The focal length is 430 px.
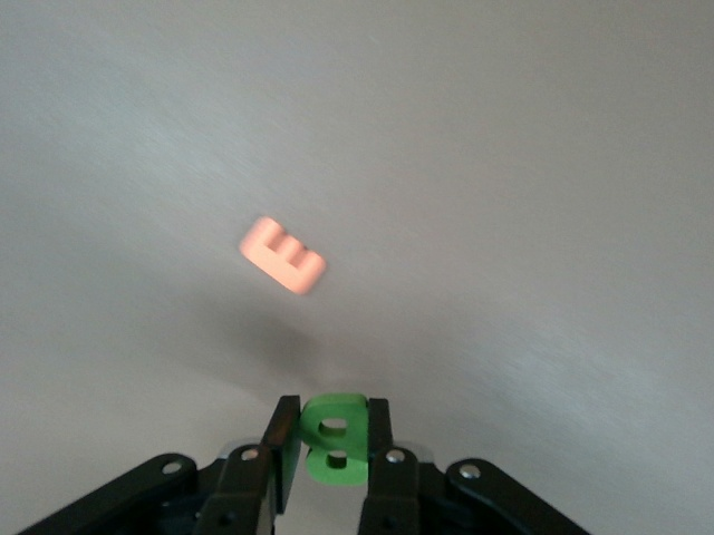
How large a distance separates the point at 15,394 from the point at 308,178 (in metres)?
0.159

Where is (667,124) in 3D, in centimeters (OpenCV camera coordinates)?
(15.2, -7.3, 21.2)

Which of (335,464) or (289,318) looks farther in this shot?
(289,318)

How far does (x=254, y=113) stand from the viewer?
0.192 m

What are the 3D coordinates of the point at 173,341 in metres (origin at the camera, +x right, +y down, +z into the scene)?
(-0.084, 0.031, 0.193)

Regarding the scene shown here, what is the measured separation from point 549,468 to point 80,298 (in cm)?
23.5

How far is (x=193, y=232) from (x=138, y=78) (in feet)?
0.231

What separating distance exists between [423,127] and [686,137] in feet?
0.439

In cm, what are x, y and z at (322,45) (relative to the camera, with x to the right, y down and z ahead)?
(-1.7, -10.2, 19.4)

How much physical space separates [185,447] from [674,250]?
10.04 inches

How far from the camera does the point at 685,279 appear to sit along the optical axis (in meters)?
0.217

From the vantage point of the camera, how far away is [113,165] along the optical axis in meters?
0.187

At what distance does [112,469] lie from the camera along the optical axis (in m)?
0.193

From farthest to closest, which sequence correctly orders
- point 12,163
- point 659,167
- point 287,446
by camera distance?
1. point 659,167
2. point 12,163
3. point 287,446

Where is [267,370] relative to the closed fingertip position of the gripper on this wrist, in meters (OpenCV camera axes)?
(-0.032, -0.017, 0.034)

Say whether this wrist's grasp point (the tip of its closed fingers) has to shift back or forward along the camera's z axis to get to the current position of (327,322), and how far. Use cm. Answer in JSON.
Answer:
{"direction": "forward", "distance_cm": 3.5}

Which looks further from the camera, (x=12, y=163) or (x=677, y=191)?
(x=677, y=191)

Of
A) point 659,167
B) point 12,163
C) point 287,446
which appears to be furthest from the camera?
point 659,167

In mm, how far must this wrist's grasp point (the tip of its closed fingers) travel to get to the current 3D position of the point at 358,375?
41

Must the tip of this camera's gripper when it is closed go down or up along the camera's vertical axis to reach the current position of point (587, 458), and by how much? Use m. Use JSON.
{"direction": "down", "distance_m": 0.032}

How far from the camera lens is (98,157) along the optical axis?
7.34 inches

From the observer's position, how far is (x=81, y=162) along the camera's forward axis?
0.186 metres

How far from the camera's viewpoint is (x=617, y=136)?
21.0 cm

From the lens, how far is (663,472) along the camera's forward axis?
8.67 inches

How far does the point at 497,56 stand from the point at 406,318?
0.428ft

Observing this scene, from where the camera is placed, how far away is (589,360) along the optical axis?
0.700 ft
